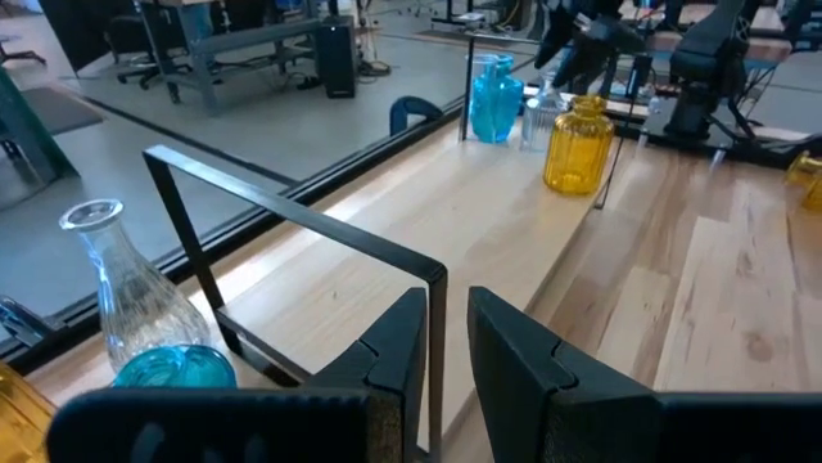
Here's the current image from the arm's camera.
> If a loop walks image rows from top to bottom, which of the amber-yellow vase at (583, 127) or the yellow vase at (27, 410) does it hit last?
The yellow vase
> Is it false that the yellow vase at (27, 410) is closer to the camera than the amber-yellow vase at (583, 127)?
No
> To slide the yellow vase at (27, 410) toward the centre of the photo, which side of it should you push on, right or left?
Left
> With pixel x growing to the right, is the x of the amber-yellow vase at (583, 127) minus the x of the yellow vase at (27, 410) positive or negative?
Positive
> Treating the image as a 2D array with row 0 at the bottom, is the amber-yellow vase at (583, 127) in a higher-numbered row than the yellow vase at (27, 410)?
Yes
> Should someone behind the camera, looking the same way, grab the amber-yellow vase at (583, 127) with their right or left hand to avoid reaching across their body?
Right
